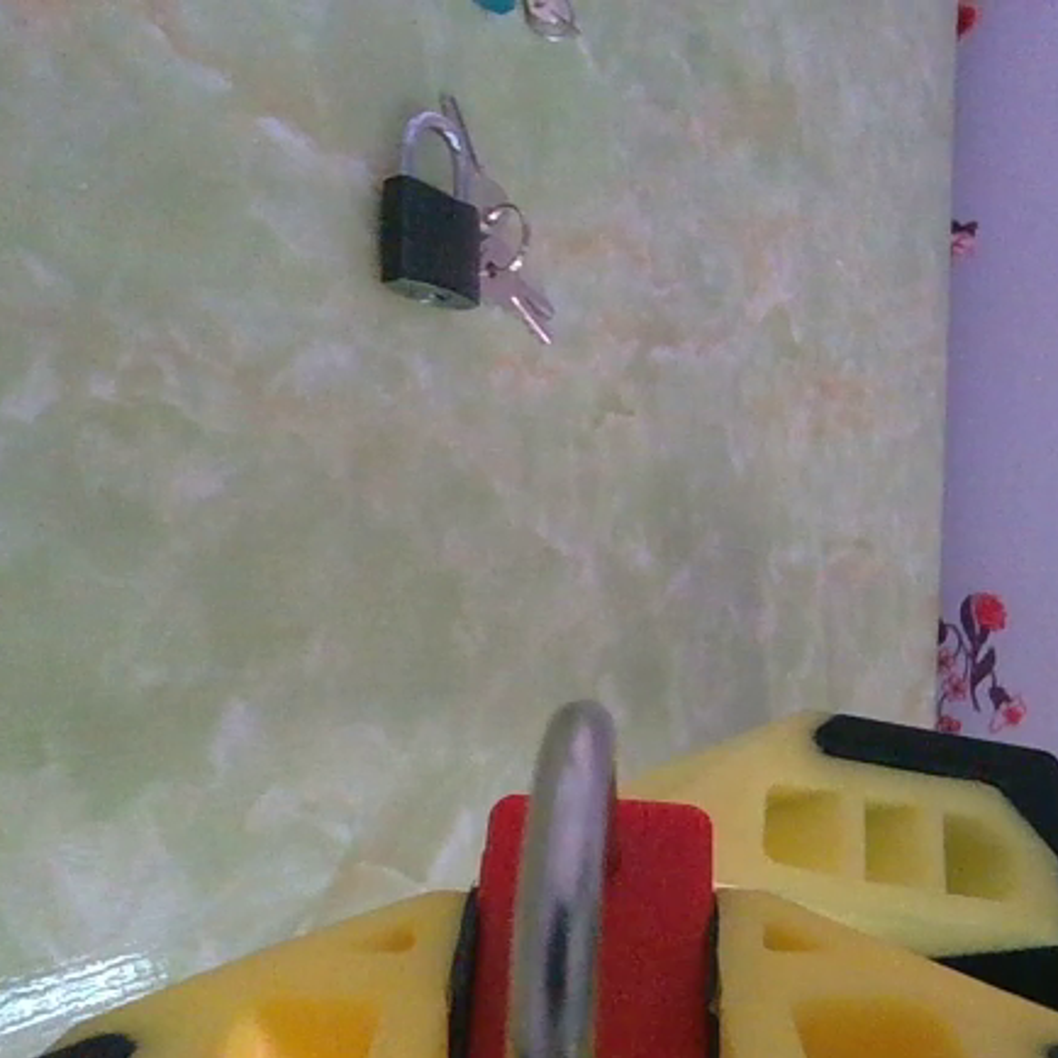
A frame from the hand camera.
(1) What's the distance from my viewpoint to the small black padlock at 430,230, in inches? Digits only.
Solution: 10.1
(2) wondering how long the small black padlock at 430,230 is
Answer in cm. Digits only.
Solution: 5.5
